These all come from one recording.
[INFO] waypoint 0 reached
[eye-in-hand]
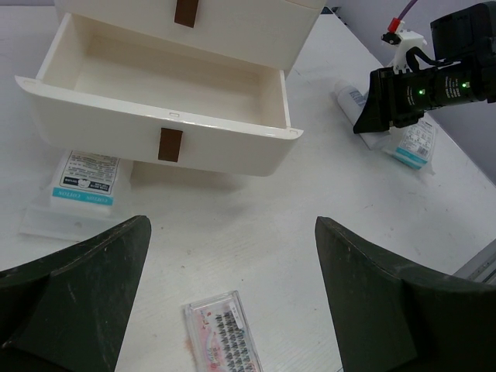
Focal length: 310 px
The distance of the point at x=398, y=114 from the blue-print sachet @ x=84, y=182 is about 46.7 centimetres.
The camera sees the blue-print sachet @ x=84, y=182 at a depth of 33.6 centimetres.
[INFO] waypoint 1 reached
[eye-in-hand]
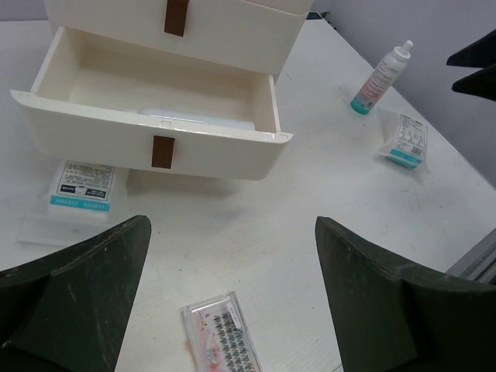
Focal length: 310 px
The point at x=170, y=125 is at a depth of 29.1 centimetres.
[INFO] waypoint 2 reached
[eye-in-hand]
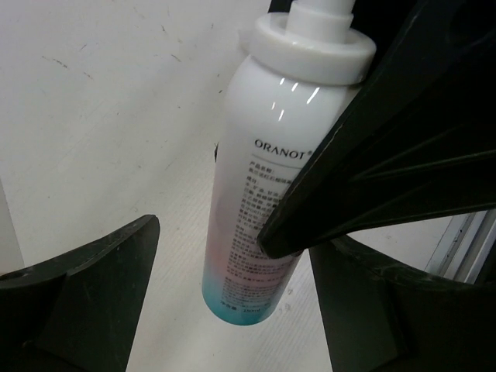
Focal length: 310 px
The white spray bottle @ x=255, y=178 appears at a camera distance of 9.3 centimetres.
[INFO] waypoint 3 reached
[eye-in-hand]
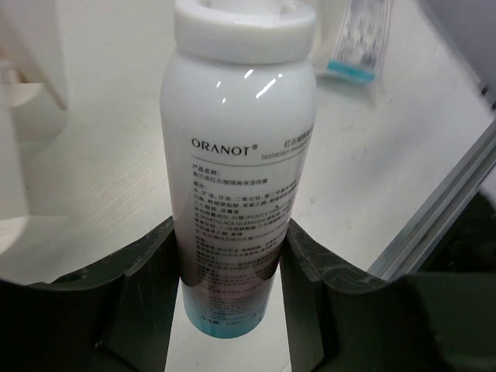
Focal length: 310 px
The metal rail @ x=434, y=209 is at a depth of 38.7 centimetres.
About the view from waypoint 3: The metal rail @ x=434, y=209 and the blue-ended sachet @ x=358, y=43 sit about 22.8 centimetres from each other.
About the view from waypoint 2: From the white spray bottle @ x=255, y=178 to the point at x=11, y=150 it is 34.4 centimetres.
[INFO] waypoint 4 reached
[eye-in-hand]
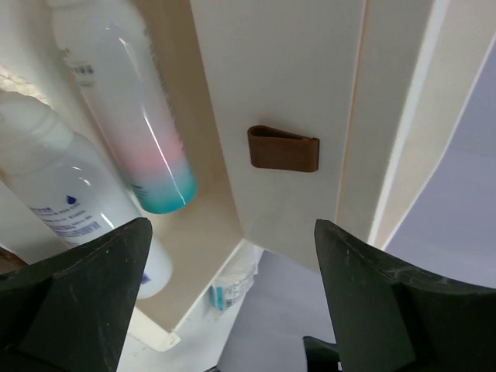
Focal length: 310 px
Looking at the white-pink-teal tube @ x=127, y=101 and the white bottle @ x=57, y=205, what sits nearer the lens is the white bottle.
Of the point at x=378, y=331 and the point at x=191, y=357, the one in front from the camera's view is the point at x=378, y=331.
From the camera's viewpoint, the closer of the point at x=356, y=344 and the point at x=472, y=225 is the point at x=356, y=344.
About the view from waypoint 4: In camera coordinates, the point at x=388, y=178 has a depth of 14.4 centimetres.
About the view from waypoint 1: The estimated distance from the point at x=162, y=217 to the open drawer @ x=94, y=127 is 15.2 centimetres.
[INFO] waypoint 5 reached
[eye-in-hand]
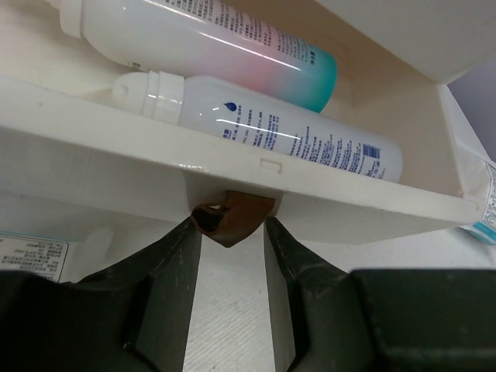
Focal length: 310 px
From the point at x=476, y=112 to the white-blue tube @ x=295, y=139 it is 63.2 centimetres.
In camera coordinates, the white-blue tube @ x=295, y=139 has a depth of 14.3 centimetres.
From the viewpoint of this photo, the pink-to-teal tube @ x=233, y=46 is 14.6 centimetres away.
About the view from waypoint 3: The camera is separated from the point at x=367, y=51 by 33.8 centimetres.
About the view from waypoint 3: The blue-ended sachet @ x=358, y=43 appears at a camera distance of 33.4 centimetres.
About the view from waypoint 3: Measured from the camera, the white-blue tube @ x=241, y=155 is 7.8 centimetres away.
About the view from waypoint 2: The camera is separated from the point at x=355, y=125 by 7.4 centimetres.
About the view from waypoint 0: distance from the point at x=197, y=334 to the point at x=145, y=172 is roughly 21.4 centimetres
